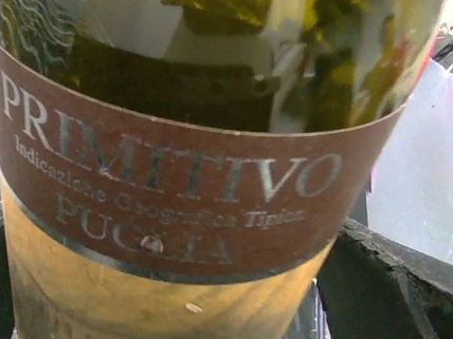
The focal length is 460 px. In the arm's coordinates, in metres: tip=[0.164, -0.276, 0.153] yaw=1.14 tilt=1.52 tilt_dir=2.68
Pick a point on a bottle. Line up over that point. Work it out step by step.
Bottle: pixel (212, 29)
Where the gripper would land: (54, 327)
Offset right in the picture ≈ -0.037 m (measured parallel to the ground, though from here the point appears right of the landing spot)
Offset up in the picture ≈ -0.027 m (measured parallel to the ground, though from here the point appears above the landing spot)
Picture right, in the arm's axes = (cos(yaw), sin(yaw)) = (cos(1.14), sin(1.14)) = (0.418, 0.909)
Picture up, in the arm's axes = (-sin(yaw), cos(yaw)) = (-0.909, 0.418)
Move = offset right * picture right + offset up * picture up = -0.037 * (0.418, 0.909) + (-0.027) * (-0.909, 0.418) = (0.009, -0.045) m
New position = tip + move = (0.164, -0.276) + (0.009, -0.045) = (0.173, -0.321) m
Length of the move = sqrt(0.009^2 + (-0.045)^2) = 0.046 m
Lined up to begin with (within 0.02 m)? 0.046 >= 0.02, so no
